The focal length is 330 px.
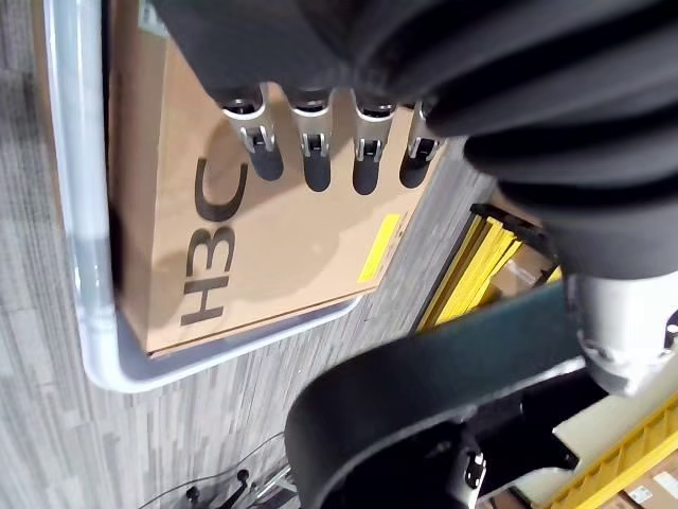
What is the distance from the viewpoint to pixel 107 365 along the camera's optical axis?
1.113 feet

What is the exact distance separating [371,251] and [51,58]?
0.343 metres

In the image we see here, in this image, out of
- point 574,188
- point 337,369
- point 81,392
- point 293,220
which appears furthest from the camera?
point 81,392

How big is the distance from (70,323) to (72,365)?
0.487 ft

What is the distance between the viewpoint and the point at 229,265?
31.1cm

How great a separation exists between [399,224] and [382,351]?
1.107 ft

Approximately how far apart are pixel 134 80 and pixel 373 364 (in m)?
0.245

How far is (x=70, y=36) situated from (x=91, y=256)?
0.518 ft

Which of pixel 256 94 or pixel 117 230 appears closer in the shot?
pixel 256 94

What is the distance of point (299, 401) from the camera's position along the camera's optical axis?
13.8cm

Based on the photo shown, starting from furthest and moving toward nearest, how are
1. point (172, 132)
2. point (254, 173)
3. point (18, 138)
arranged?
point (18, 138) > point (254, 173) > point (172, 132)

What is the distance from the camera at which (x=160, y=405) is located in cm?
118.2

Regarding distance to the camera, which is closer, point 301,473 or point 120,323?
point 301,473

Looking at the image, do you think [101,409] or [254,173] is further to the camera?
[101,409]

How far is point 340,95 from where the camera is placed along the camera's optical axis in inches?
10.76

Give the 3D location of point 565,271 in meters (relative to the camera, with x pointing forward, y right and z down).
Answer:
(0.097, 0.065, 0.000)

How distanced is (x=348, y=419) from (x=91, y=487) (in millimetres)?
1594

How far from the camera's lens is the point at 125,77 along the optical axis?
0.738 feet

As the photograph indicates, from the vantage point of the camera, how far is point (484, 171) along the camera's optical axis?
0.075m

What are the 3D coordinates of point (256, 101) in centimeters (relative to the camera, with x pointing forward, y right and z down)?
(10.1, -2.7, -5.3)

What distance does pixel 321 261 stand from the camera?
0.392 meters

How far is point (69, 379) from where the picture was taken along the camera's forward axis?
2.901 feet

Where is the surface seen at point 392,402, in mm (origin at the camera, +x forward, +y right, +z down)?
(122, 18, 48)
